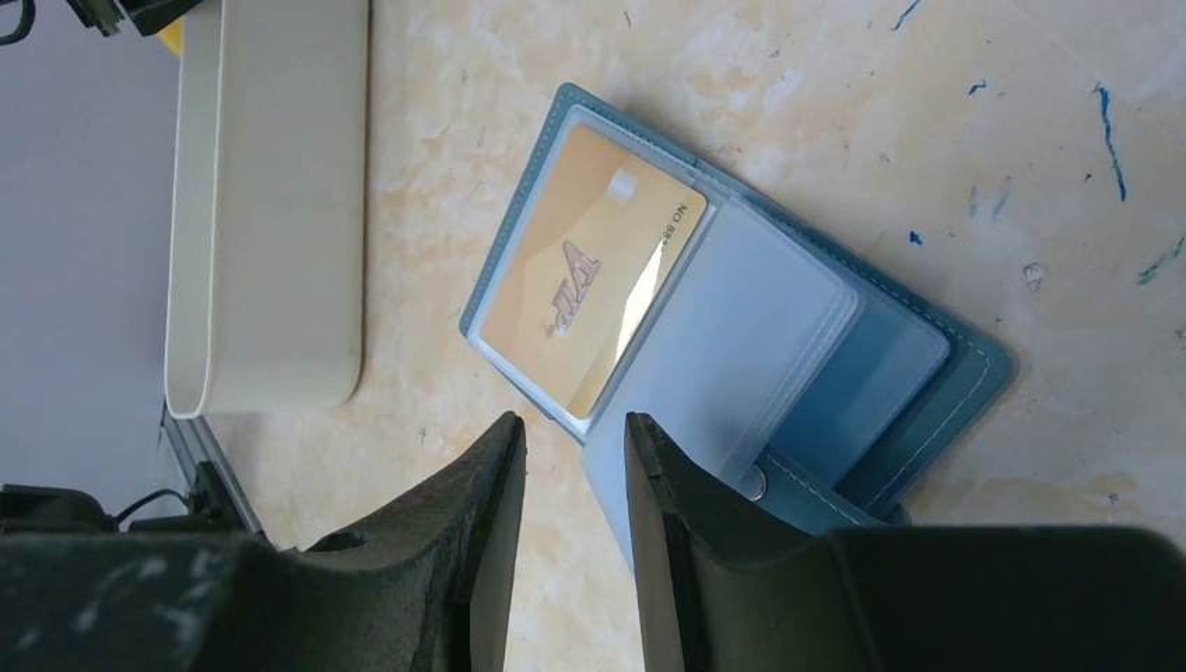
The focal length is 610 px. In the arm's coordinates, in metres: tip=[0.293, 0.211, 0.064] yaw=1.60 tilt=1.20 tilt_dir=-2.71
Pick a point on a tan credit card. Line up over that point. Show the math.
Tan credit card: pixel (616, 216)
Spot straight below the gripper: (698, 426)
Gap right in the image: about -0.016 m
Gap up in the image: about 0.066 m
Image right, in the arm's axes = (cos(yaw), sin(yaw)) = (cos(1.60), sin(1.60)) = (-0.029, 1.000)
Image up, in the arm's axes = (-sin(yaw), cos(yaw)) = (-1.000, -0.029)
Move = gap right * image right + gap up * image up = -0.016 * (-0.029, 1.000) + 0.066 * (-1.000, -0.029) = (-0.066, -0.018) m
Goal = tip + move = (0.293, 0.211) + (-0.066, -0.018) = (0.227, 0.193) m
Length of the move = sqrt((-0.066)^2 + (-0.018)^2) = 0.068 m
Lined up to begin with (within 0.02 m)? 0.068 >= 0.02, so no
